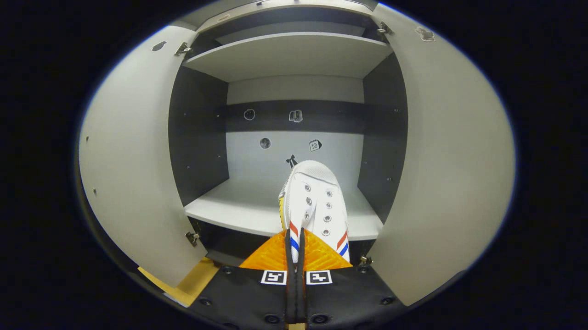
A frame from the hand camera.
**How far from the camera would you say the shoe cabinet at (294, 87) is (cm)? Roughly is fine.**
43 centimetres.

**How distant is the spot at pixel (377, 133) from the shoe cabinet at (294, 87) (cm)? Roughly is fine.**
32 centimetres.

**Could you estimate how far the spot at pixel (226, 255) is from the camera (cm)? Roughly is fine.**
35 centimetres.

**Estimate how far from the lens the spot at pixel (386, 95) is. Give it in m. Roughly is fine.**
0.25 metres.

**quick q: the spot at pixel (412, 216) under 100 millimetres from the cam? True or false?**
False.

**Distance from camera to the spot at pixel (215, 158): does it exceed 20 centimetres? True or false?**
True.

